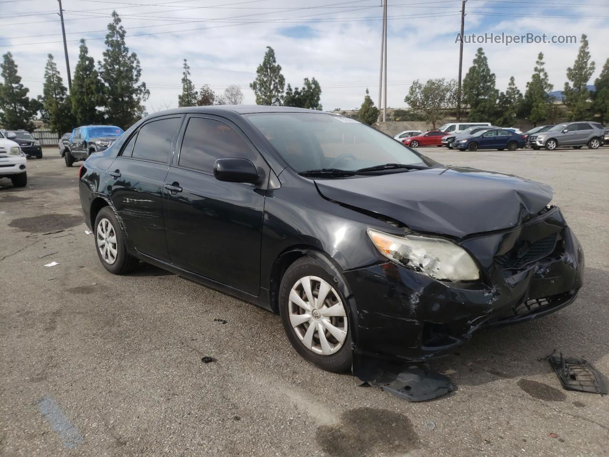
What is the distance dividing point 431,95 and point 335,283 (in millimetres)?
56234

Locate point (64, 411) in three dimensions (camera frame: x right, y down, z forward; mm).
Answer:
(-1285, 977, 2531)

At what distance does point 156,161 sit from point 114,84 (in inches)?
1888

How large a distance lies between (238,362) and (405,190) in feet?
5.01

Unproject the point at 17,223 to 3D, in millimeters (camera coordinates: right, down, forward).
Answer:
(-4767, -75, 7852)

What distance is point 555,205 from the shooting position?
3289 mm

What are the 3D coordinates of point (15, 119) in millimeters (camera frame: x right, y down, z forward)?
(-30105, -11342, 49344)

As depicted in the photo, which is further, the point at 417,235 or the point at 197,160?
the point at 197,160

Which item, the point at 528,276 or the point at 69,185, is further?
the point at 69,185

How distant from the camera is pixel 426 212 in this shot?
2.62 meters

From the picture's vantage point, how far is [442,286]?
2449 mm

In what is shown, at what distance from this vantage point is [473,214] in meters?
2.67

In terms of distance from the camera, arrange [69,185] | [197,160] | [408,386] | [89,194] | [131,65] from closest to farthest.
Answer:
[408,386] < [197,160] < [89,194] < [69,185] < [131,65]

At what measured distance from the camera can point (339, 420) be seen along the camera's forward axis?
2.43 metres

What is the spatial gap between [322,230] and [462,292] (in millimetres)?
834

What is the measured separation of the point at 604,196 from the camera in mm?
9438

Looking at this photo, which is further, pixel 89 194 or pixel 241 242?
pixel 89 194

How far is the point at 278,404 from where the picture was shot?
258 cm

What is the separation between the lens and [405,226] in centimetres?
256

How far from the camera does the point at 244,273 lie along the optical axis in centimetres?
331

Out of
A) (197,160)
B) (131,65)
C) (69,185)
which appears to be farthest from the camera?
(131,65)

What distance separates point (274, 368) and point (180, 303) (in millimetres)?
1435

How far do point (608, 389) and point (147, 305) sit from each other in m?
3.35
